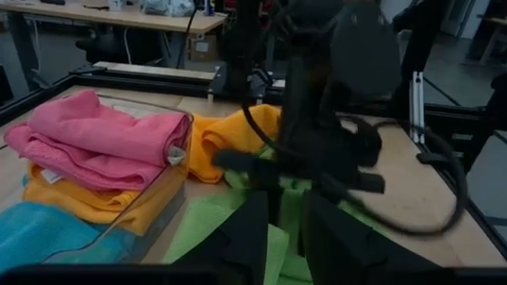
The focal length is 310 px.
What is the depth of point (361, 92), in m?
0.232
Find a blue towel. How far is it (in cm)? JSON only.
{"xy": [34, 231], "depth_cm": 25.8}
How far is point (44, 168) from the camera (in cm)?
29.8
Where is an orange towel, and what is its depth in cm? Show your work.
Position in the image: (76, 199)
Edge pixels: (24, 200), (168, 201)
Apparent size = √((168 - 24)² + (201 - 200)²) = 144 px
True size ≈ 13.9 cm
Depth = focal length × true size / apparent size = 310 × 13.9 / 144 = 29.9 cm
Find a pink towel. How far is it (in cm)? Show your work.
Position in the image: (82, 124)
Edge pixels: (37, 107), (182, 143)
Apparent size = √((182 - 37)² + (143 - 107)²) = 149 px
True size ≈ 14.7 cm
Depth = focal length × true size / apparent size = 310 × 14.7 / 149 = 30.6 cm
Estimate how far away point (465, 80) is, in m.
3.905
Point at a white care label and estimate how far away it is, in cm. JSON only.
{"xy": [50, 176], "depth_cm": 30.1}
